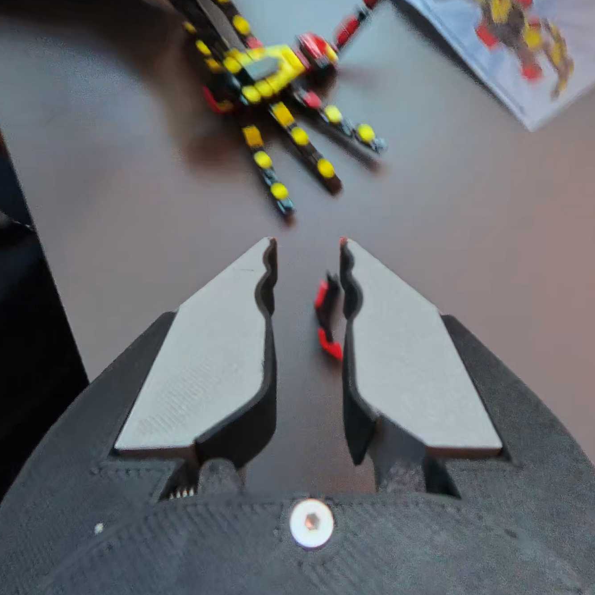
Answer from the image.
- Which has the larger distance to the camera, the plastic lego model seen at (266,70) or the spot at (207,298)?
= plastic lego model seen at (266,70)
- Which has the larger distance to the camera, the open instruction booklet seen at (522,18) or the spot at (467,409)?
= open instruction booklet seen at (522,18)
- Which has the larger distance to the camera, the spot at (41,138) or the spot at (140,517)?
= spot at (41,138)
